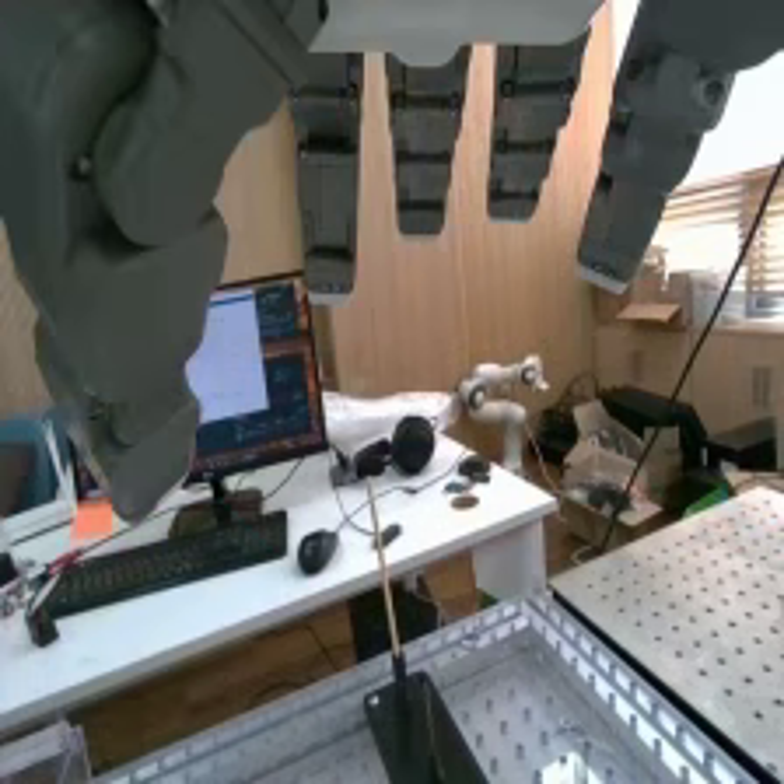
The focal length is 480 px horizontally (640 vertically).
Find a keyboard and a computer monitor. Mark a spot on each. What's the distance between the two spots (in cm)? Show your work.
Keyboard: at (99, 582), depth ≈ 88.5 cm
Computer monitor: at (253, 372), depth ≈ 107.8 cm
Difference across the image ≈ 37.9 cm
Depth difference = 107.8 − 88.5 = 19.3 cm
Straight-line distance = √(difference across the image² + depth difference²) = √(37.9² + 19.3²) = 42.5 cm
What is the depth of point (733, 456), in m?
2.070
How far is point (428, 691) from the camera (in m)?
0.465
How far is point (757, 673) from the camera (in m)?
0.433
